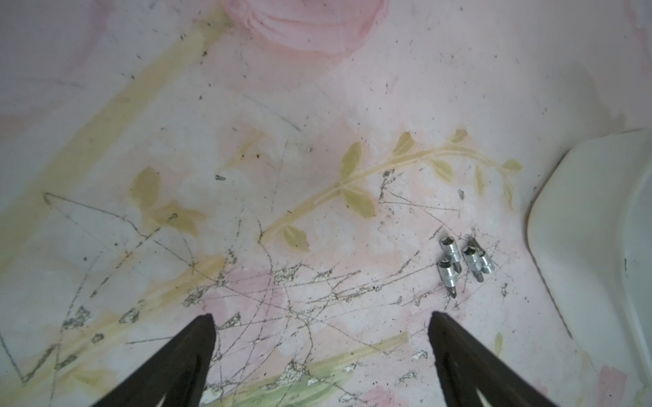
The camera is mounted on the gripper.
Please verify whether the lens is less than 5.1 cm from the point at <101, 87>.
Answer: nope
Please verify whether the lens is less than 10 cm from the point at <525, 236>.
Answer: nope
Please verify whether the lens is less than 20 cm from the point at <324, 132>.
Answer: yep
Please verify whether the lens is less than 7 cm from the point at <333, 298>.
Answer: nope
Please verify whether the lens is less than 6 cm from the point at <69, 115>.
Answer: nope
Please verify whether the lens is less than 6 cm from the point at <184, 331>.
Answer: nope
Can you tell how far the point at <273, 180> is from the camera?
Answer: The distance between the lens and the point at <273, 180> is 13.4 cm.
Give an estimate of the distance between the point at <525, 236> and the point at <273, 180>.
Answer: Straight-line distance, the point at <525, 236> to the point at <273, 180>: 25.6 cm.
